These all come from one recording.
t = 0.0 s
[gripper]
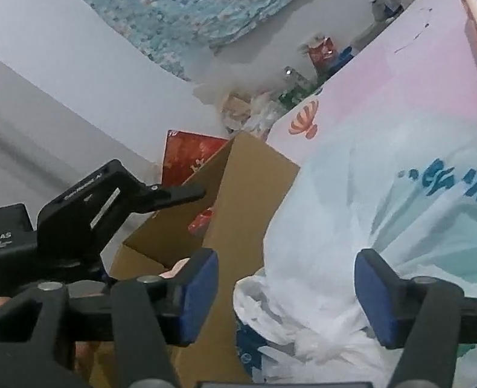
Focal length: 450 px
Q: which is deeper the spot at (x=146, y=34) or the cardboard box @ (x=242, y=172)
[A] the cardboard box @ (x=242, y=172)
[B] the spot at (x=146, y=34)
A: B
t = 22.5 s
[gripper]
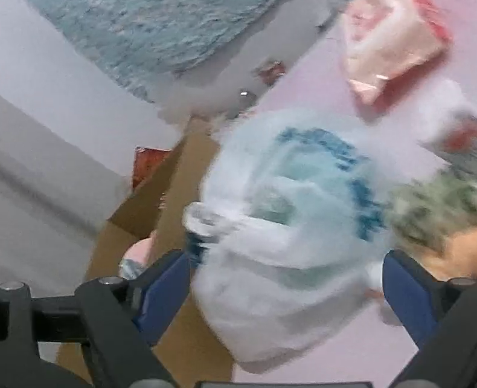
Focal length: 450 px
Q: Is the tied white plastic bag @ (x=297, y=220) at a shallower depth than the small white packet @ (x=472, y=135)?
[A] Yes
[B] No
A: B
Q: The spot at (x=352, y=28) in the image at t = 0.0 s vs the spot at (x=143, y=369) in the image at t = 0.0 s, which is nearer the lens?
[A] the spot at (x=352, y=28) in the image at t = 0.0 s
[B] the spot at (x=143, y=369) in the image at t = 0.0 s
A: B
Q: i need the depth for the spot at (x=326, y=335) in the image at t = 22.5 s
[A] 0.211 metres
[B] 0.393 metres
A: B
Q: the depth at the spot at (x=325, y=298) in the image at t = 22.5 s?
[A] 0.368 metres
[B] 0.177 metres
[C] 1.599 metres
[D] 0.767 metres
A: A
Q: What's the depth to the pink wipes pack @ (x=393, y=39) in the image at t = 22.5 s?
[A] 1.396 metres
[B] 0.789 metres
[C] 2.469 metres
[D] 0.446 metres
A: D
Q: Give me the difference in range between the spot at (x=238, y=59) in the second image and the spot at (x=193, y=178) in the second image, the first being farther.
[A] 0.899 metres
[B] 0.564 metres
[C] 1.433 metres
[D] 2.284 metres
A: C
